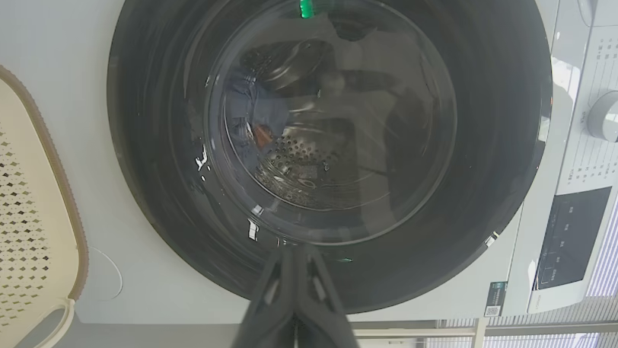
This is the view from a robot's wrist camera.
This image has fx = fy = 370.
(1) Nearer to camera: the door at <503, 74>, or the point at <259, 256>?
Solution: The door at <503, 74>
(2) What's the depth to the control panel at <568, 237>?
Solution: Around 44.6 centimeters
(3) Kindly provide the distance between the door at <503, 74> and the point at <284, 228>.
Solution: Around 29.9 centimeters
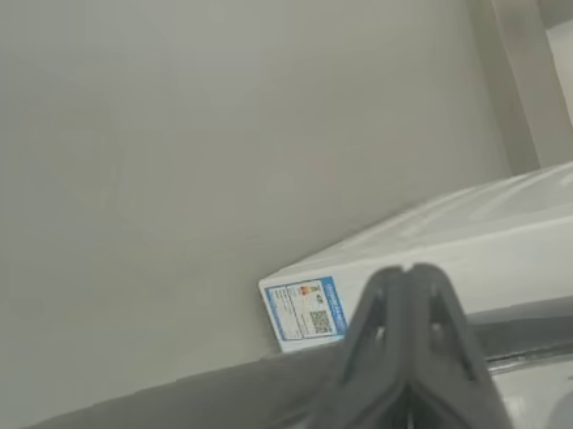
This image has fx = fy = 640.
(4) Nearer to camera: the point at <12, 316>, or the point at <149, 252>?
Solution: The point at <12, 316>
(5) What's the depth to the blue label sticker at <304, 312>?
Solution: Around 66.1 centimeters
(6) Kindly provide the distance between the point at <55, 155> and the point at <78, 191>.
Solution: Around 3.7 centimeters
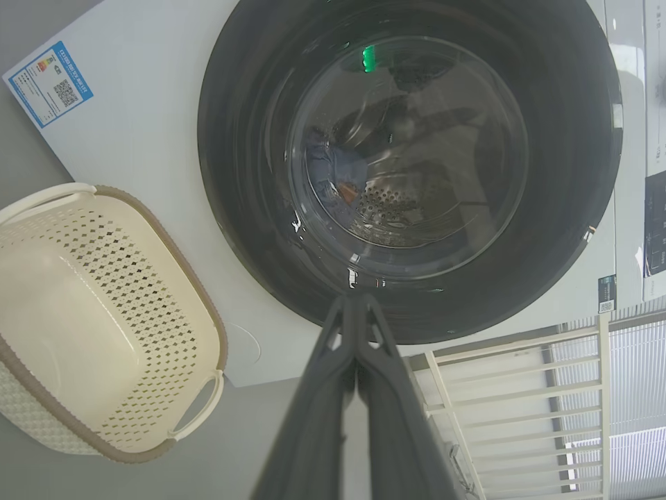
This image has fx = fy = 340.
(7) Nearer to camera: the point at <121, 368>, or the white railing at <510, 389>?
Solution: The point at <121, 368>
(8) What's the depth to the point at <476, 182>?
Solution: Around 39.4 centimeters
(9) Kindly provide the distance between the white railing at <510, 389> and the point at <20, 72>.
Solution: Around 153.6 centimeters
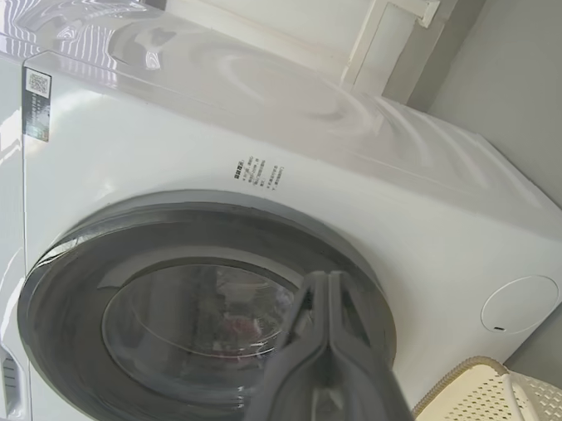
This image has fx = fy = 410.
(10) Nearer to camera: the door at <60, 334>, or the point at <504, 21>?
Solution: The door at <60, 334>
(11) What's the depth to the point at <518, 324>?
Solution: Around 49.5 centimeters
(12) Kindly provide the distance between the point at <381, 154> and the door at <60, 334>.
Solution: Around 44.1 centimeters
